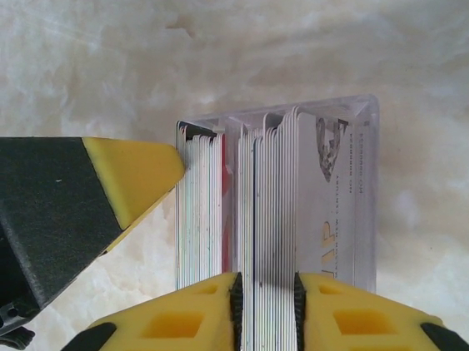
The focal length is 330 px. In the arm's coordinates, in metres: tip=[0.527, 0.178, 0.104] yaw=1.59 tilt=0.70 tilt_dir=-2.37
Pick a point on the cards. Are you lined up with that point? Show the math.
Cards: at (266, 212)
Where the gripper would land if it went straight down: (294, 273)
Gap right in the picture ≈ -0.011 m
Gap up in the picture ≈ 0.019 m
Picture right, in the arm's axes = (cos(yaw), sin(yaw)) = (cos(1.59), sin(1.59)) = (-0.019, 1.000)
Picture up, in the arm's axes = (-sin(yaw), cos(yaw)) = (-1.000, -0.019)
Move = gap right × picture right + gap up × picture up = -0.011 × (-0.019, 1.000) + 0.019 × (-1.000, -0.019) = (-0.019, -0.011) m
Goal = tip + move = (0.527, 0.178) + (-0.019, -0.011) = (0.508, 0.167) m
Distance to move = √((-0.019)² + (-0.011)²) = 0.022 m
Lined up (within 0.02 m)? 0.022 ≥ 0.02, so no
